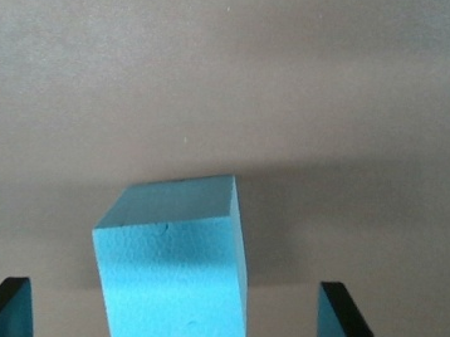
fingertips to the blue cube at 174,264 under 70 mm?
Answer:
Yep.
